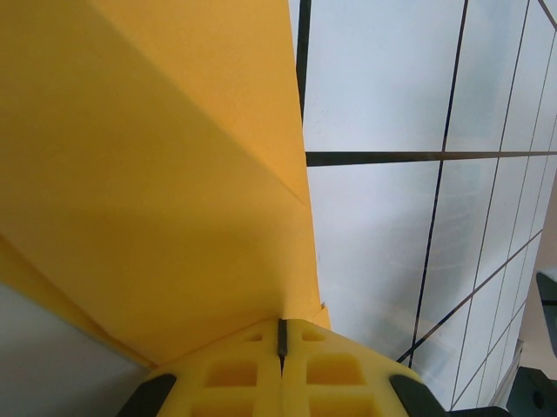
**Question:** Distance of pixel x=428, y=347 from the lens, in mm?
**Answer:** 198 millimetres

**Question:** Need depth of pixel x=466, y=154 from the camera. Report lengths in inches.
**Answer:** 7.0 inches

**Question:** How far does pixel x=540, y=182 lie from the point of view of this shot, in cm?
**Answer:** 36.4 centimetres

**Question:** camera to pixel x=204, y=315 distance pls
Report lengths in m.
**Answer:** 0.076 metres

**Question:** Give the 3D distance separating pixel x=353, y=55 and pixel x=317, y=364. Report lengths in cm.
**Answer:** 8.1 centimetres

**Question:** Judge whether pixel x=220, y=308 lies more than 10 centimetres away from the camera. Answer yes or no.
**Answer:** no

